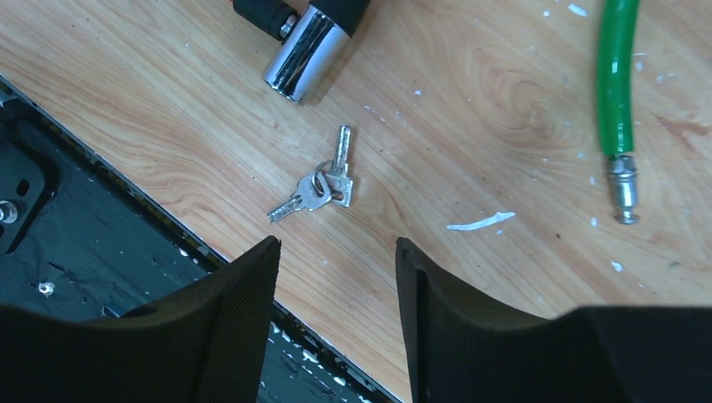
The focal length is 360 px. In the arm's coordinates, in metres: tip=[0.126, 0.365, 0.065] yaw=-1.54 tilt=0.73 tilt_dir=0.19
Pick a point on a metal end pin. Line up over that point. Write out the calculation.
Metal end pin: pixel (623, 189)
Where the gripper would land: (354, 223)
Error right in the picture ≈ 0.127 m
Error up in the picture ≈ 0.021 m
Picture right, in the arm's axes = (cos(yaw), sin(yaw)) = (cos(-1.54), sin(-1.54)) = (0.031, -1.000)
Picture up, in the arm's axes = (-sin(yaw), cos(yaw)) = (1.000, 0.031)
Move = error right · picture right + error up · picture up = 0.127 · (0.031, -1.000) + 0.021 · (1.000, 0.031) = (0.025, -0.126) m
Target = tip + move = (0.126, 0.365) + (0.025, -0.126) = (0.151, 0.239) m
Distance to move = √(0.025² + (-0.126)²) = 0.128 m
Lined up already (within 0.02 m)? 0.128 ≥ 0.02, so no
